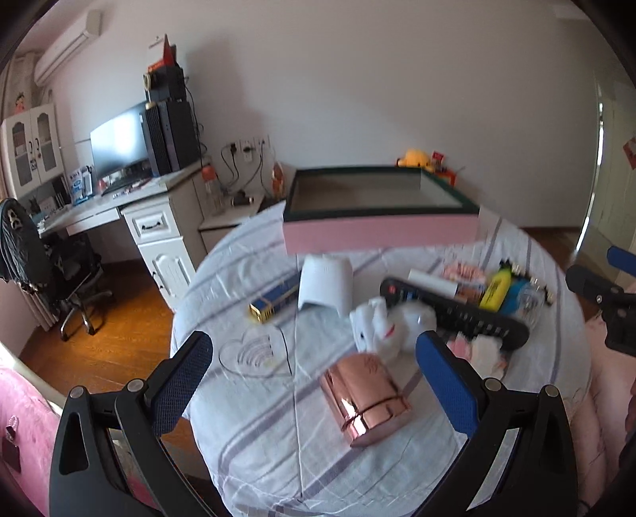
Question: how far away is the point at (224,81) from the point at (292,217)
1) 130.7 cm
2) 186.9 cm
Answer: 1)

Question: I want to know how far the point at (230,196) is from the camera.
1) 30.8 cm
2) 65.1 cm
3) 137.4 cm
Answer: 3)

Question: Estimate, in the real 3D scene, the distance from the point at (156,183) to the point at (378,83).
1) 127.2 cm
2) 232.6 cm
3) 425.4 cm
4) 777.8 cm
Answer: 1)

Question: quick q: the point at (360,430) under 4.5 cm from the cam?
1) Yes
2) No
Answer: 2)

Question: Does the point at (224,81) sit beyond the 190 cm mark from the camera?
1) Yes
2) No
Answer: 2)

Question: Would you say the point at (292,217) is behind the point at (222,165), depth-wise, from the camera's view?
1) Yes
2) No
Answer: 2)

